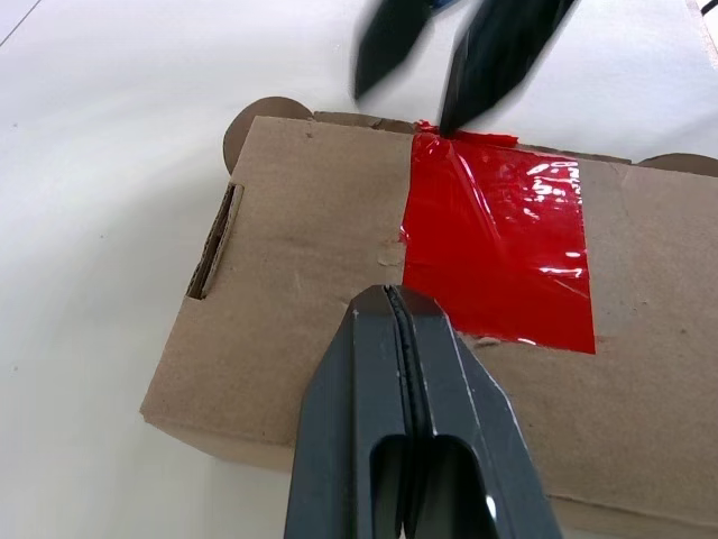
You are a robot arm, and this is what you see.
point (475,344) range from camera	0.099 m
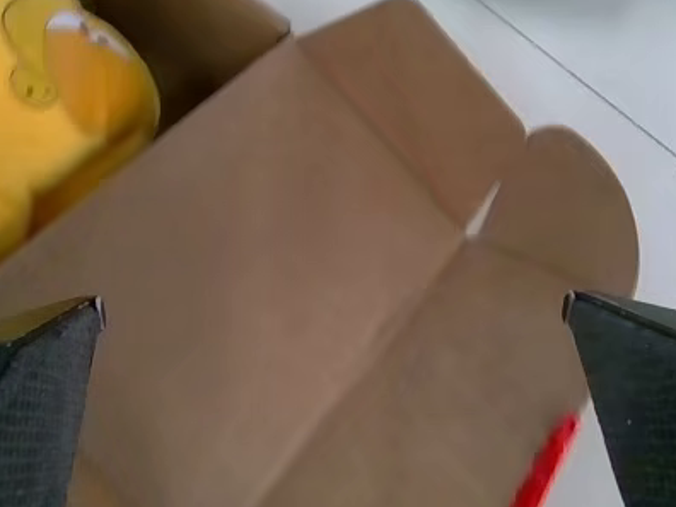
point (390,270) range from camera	0.244 m
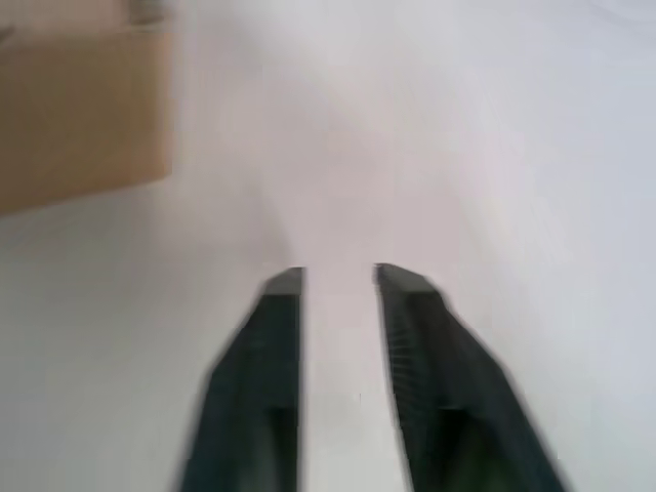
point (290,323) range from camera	0.071 m
